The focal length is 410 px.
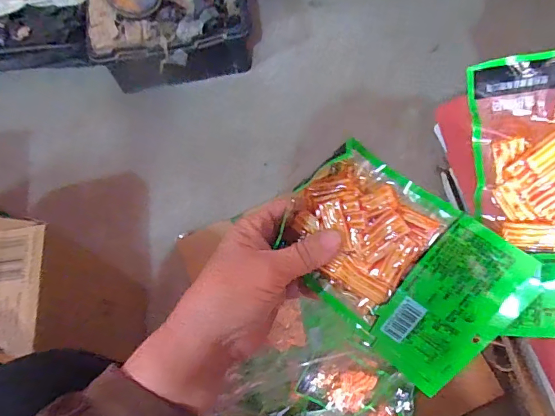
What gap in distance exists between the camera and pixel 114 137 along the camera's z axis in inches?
40.95

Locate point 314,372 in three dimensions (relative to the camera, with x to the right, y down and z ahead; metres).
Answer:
(0.061, 0.268, 0.643)

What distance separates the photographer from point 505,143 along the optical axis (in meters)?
0.250

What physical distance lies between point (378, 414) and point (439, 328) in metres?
0.456

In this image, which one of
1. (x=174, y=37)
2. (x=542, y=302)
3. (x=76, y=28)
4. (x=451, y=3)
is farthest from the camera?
(x=451, y=3)

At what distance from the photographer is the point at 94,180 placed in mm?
1012

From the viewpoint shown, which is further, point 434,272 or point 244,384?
point 244,384

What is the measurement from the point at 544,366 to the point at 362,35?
83.9 cm

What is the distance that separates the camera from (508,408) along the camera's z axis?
0.604m

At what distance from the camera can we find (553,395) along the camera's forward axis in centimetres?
47.2

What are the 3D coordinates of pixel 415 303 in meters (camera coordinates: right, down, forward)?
(0.088, 0.061, 0.252)

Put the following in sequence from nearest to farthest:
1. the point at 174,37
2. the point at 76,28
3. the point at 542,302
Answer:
the point at 542,302 < the point at 174,37 < the point at 76,28

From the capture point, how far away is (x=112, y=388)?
248mm

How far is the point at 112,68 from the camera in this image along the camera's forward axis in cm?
98.2

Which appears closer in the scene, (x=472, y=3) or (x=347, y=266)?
(x=347, y=266)

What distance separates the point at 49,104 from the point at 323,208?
106.2 centimetres

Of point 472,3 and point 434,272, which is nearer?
point 434,272

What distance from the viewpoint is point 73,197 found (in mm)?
1000

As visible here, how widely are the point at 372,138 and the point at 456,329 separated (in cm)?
66.5

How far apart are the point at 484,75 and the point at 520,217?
0.295 ft

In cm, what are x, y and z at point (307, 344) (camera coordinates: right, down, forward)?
(5.0, 22.4, 65.2)

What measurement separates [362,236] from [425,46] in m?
0.850

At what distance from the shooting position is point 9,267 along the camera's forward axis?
0.519 m
